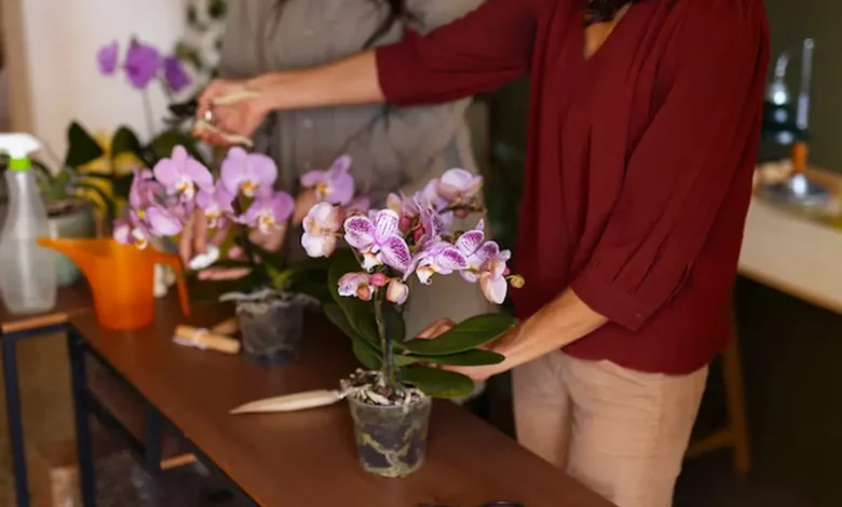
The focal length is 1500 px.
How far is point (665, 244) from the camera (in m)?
2.055
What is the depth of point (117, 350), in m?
2.420
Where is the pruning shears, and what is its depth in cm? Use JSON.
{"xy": [208, 115], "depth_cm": 247.5}
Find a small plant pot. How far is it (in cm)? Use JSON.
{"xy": [271, 325], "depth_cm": 233.8}
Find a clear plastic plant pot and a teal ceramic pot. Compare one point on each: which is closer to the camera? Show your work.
Clear plastic plant pot: at (391, 436), depth ≈ 205.3 cm
Teal ceramic pot: at (70, 229), depth ≈ 267.7 cm
Compare the depths: 205.3 < 267.7
Closer to the camera: clear plastic plant pot
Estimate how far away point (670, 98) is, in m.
2.013
